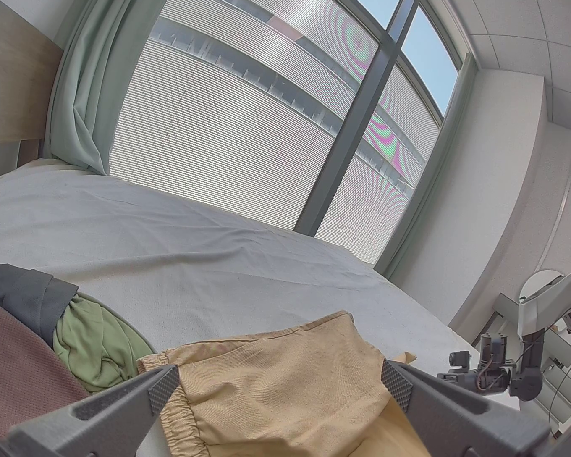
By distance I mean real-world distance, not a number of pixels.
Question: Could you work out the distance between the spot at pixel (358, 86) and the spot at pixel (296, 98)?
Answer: around 1.7 feet

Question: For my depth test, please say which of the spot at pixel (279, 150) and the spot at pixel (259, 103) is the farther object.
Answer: the spot at pixel (279, 150)

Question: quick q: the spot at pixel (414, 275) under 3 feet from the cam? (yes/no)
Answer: no

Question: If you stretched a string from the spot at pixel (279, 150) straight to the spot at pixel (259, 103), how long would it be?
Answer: around 1.0 feet

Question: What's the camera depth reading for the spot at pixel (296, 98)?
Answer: around 4.0 feet

